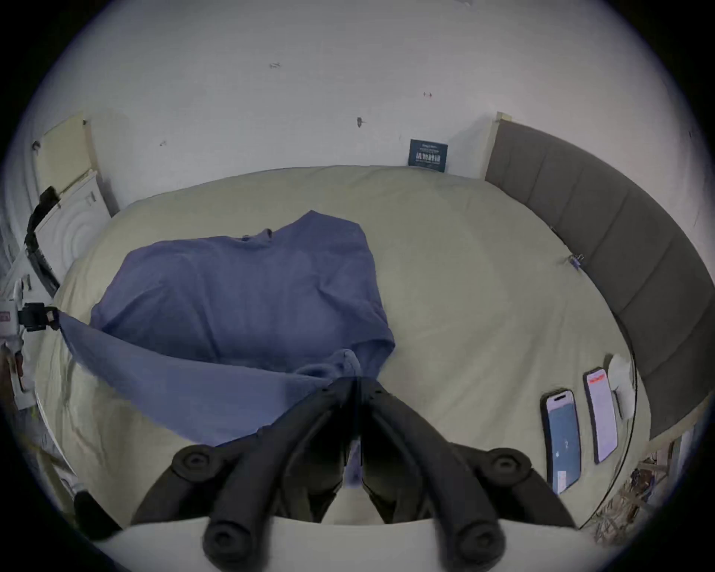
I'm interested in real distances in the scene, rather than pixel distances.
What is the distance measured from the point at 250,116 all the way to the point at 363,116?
468 millimetres

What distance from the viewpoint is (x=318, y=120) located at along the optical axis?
0.67 metres

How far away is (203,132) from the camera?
603mm

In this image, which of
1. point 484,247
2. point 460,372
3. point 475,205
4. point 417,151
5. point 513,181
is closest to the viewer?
point 460,372

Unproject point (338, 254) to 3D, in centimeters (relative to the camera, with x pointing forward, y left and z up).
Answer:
(31.8, 2.9, 4.8)

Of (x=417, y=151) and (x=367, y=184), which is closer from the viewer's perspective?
(x=367, y=184)

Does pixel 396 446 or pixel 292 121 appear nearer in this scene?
pixel 396 446

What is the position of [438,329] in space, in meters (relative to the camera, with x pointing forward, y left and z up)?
(0.259, -0.105, -0.055)

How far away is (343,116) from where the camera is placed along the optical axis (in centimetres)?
66.5

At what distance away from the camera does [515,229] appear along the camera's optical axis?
1.387 ft

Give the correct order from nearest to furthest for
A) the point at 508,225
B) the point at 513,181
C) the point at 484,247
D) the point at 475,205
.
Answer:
the point at 484,247 → the point at 508,225 → the point at 475,205 → the point at 513,181

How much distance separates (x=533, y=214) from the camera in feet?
1.56

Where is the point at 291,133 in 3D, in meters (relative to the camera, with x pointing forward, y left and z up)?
(0.695, 0.271, 0.627)

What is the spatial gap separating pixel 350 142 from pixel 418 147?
0.29 m

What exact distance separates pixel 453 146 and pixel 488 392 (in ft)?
3.18

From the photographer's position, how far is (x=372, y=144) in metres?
0.76

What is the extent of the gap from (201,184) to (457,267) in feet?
3.63

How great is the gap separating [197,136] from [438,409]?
1.22 metres

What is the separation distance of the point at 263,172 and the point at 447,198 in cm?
70.9

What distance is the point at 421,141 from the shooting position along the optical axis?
2.441 feet

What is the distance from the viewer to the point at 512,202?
0.55 metres

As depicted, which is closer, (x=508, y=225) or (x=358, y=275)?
(x=358, y=275)

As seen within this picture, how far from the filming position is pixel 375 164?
0.82 metres
